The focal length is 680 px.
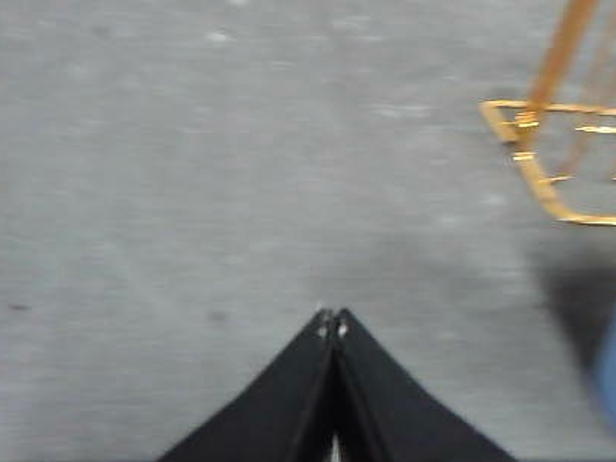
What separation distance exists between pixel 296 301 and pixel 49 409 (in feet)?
0.325

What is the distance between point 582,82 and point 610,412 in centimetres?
31.2

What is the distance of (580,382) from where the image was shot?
275mm

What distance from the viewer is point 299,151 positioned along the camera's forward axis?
1.207 ft

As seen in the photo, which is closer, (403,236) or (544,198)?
(403,236)

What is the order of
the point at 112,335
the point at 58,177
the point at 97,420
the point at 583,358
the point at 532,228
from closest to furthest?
the point at 97,420 < the point at 112,335 < the point at 583,358 < the point at 58,177 < the point at 532,228

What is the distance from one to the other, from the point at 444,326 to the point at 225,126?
0.167m

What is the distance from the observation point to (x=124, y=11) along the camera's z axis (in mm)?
466

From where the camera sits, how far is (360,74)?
0.454m

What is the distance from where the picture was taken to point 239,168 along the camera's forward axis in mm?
346

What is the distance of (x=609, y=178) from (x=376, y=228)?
16.4cm

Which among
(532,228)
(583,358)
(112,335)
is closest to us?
(112,335)

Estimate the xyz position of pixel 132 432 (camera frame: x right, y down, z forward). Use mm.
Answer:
(-56, 64, 226)

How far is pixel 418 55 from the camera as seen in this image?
1.626 ft

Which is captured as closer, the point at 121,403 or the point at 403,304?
the point at 121,403

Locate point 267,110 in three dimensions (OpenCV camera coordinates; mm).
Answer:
(-23, -70, 395)

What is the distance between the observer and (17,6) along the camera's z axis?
0.445 meters

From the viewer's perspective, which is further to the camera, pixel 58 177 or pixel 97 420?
pixel 58 177

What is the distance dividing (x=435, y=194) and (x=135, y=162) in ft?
0.504

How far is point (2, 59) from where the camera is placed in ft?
1.278

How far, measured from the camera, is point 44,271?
10.73 inches

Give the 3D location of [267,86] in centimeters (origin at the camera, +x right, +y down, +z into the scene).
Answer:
(-2.5, -8.9, 41.9)

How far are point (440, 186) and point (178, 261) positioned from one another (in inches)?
5.92
